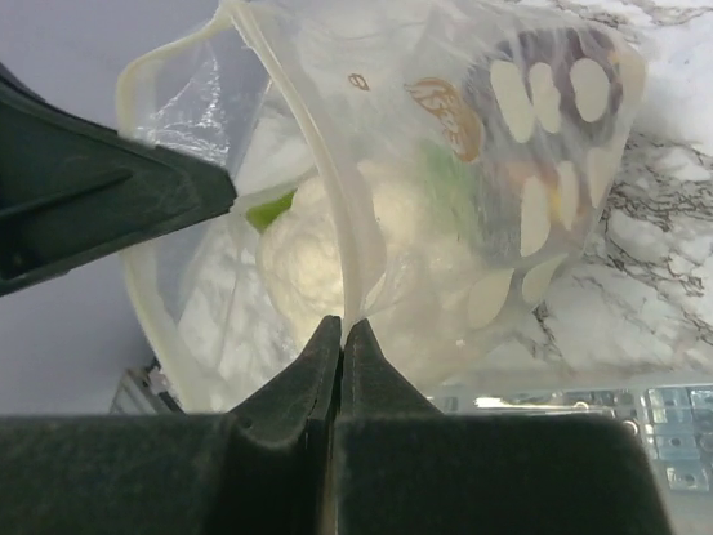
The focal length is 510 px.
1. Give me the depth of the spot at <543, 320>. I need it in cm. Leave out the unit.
34
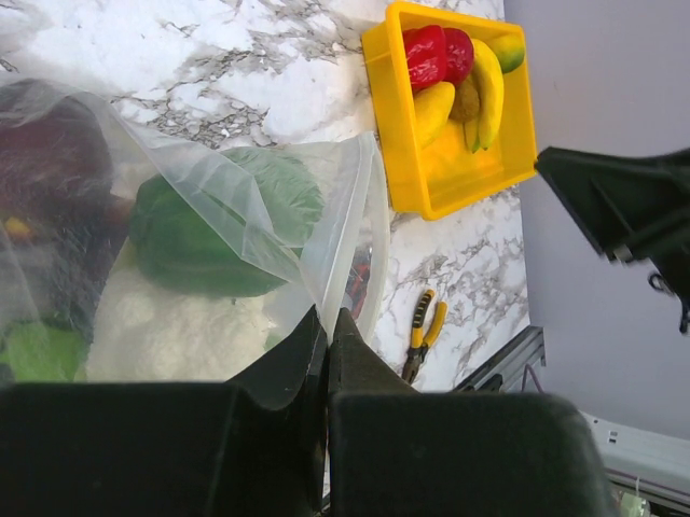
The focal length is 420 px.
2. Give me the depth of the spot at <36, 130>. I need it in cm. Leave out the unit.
27
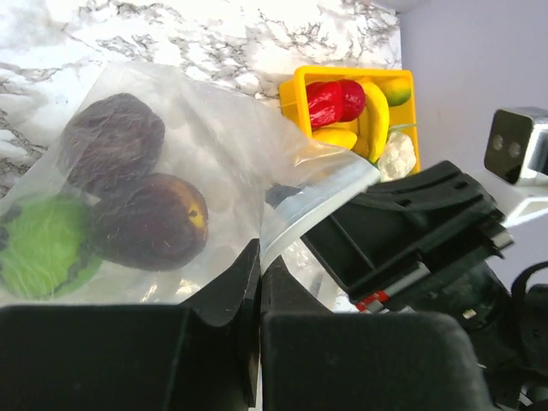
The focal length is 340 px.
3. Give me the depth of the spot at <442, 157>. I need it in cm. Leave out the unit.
82
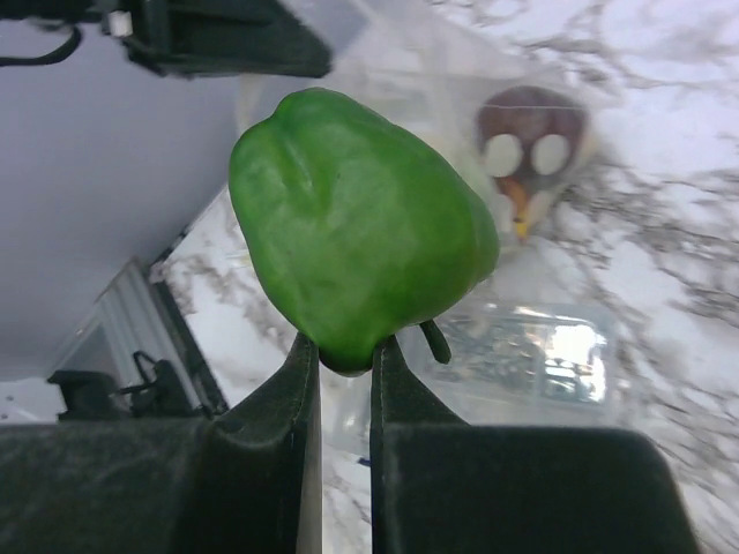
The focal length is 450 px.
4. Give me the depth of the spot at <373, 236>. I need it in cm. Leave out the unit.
12
